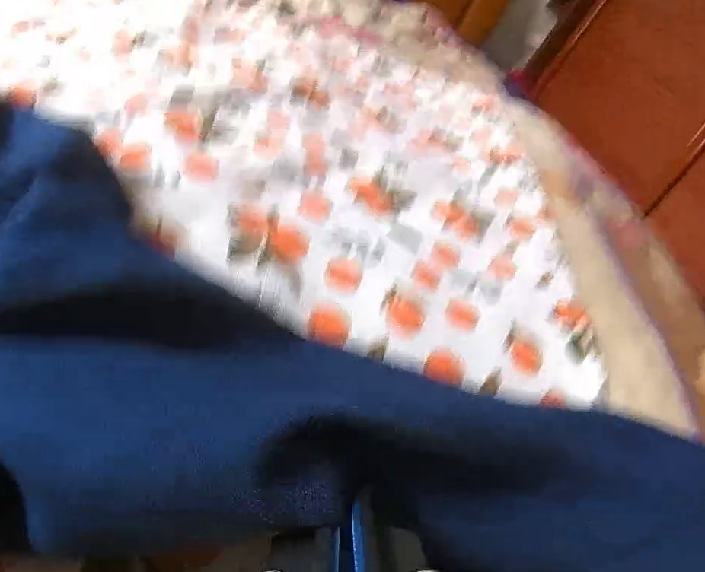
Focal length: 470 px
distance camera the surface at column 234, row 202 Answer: It's roughly 26.1 cm from the lens.
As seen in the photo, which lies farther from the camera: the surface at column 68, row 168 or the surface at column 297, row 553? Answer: The surface at column 68, row 168 is the farther one.
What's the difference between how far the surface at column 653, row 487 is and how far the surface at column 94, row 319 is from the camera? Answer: Around 4.1 cm deeper.
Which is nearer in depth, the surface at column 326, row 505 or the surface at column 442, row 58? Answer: the surface at column 326, row 505
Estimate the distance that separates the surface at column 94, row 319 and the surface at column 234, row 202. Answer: It comes to 14.1 cm.
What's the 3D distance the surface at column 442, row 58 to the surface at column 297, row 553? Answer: roughly 116.0 cm
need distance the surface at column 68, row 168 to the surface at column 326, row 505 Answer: It comes to 19.0 cm.
